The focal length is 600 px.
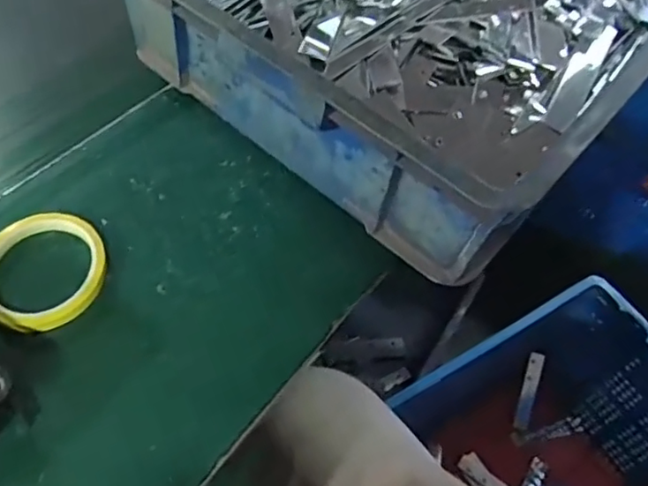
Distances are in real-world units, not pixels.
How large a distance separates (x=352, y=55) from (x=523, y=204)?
24.4 centimetres

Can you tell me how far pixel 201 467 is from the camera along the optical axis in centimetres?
39.5

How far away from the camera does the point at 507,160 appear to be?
1.625ft

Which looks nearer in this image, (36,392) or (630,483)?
(36,392)

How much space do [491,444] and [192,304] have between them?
102.1 cm

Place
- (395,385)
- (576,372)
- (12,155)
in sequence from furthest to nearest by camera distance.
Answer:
(395,385) > (576,372) > (12,155)

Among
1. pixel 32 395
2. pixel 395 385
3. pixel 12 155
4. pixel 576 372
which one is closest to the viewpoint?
pixel 32 395

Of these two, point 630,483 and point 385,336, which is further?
point 385,336

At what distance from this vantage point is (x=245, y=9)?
566 millimetres

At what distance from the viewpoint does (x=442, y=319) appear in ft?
4.171

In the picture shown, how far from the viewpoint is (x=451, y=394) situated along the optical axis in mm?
1348

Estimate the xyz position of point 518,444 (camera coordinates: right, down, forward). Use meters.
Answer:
(0.393, 0.403, 1.281)

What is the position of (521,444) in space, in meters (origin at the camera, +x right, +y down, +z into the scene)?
(0.397, 0.404, 1.279)

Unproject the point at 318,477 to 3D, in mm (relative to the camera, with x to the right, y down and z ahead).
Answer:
(-7, 218, 589)

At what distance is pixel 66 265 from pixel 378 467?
1.055ft

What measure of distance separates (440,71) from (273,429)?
410 mm

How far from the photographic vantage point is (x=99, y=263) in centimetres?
45.7

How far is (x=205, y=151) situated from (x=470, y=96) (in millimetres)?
252

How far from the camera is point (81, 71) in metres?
0.652

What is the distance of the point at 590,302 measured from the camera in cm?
106.1

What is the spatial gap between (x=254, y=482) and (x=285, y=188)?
329 millimetres

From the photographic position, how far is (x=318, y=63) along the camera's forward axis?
1.758 ft

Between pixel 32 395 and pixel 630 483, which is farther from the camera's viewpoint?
pixel 630 483
